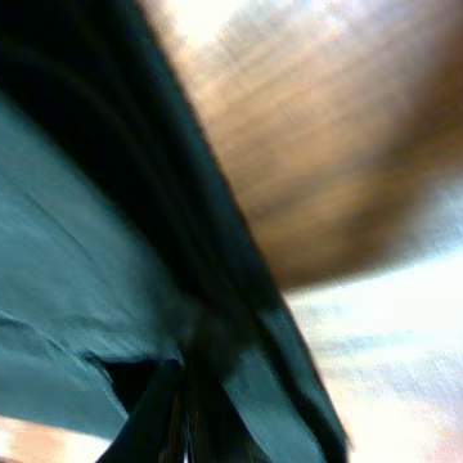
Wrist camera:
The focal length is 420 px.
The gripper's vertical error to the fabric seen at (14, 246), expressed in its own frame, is 21 millimetres up.
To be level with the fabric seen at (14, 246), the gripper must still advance 27 millimetres.
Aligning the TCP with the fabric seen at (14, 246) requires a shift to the left.
